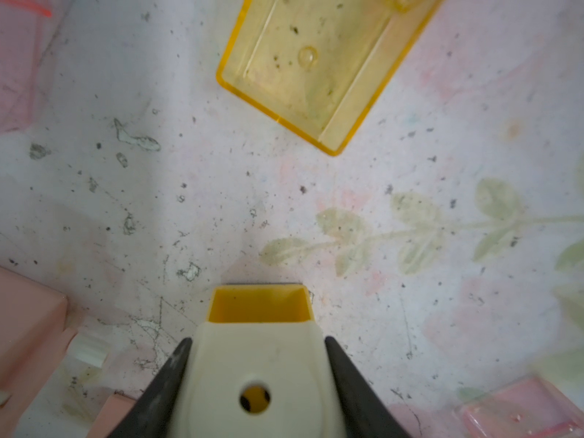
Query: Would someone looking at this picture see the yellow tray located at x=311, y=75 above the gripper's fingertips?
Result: yes
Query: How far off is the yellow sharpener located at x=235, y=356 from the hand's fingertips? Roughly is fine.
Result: 2 centimeters
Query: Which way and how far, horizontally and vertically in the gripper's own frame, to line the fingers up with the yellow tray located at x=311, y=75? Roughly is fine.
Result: right by 2 centimeters, up by 9 centimeters
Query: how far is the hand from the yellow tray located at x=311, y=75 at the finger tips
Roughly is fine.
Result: 10 centimeters
